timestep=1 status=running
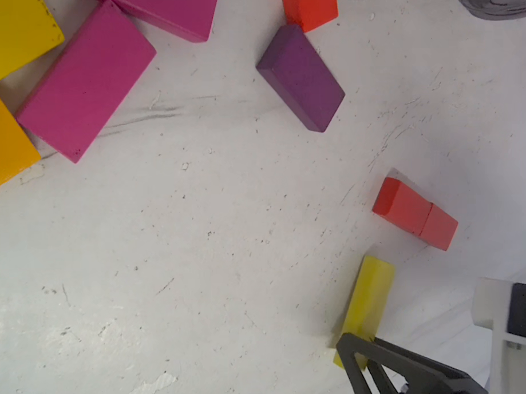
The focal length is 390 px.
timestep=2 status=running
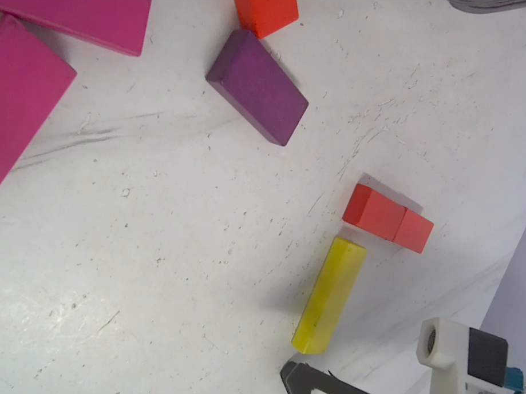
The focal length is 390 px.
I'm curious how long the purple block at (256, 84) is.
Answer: 5.9 cm.
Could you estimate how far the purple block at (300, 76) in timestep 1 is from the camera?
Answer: 22.1 cm.
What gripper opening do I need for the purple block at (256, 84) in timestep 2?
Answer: 3.3 cm.
